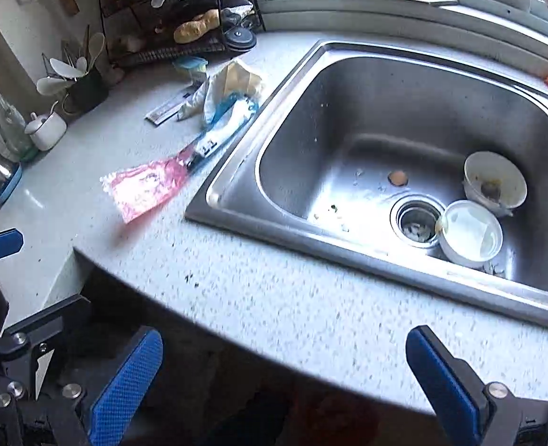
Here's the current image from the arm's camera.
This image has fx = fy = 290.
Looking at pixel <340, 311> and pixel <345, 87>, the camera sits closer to pixel <340, 311>.
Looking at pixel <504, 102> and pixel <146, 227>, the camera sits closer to pixel <146, 227>.
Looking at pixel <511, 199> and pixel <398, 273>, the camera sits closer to pixel <398, 273>.
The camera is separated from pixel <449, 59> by 34.7 cm.
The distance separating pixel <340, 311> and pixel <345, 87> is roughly 39.0 cm.
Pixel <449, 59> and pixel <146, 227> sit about 49.2 cm from each other.
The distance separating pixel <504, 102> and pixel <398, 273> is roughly 38.5 cm.
